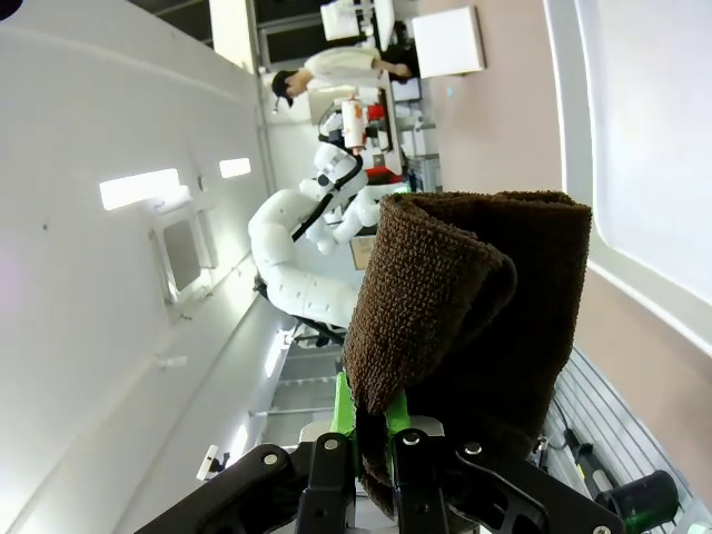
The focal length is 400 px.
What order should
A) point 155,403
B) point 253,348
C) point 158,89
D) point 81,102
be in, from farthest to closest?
1. point 253,348
2. point 158,89
3. point 155,403
4. point 81,102

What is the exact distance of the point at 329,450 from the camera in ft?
0.311

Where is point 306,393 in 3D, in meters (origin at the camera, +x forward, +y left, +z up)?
(4.790, 0.598, -1.446)

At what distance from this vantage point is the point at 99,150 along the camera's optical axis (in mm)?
2074

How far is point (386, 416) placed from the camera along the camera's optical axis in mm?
110

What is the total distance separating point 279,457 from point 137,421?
2.623 m

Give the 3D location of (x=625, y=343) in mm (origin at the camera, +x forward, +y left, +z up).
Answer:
(298, -238, -60)

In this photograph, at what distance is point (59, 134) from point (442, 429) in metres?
2.412

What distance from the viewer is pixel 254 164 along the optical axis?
5.182m

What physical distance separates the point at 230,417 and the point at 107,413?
1.800 m

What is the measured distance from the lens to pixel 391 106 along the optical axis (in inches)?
86.22

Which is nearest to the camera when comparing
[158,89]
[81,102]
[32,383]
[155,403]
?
[32,383]

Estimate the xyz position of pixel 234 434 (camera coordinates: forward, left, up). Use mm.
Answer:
(3571, 1163, -1531)

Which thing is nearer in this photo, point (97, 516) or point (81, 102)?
point (97, 516)

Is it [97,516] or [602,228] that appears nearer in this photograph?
[602,228]

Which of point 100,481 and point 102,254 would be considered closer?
point 100,481

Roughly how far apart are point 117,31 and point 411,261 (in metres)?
3.185

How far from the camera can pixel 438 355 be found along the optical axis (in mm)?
107

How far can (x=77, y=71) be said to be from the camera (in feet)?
5.862

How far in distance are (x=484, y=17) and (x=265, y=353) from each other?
4.809m

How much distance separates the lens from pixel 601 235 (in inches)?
12.38

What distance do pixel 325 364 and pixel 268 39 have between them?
4743mm

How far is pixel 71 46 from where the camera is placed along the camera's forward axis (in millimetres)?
1689
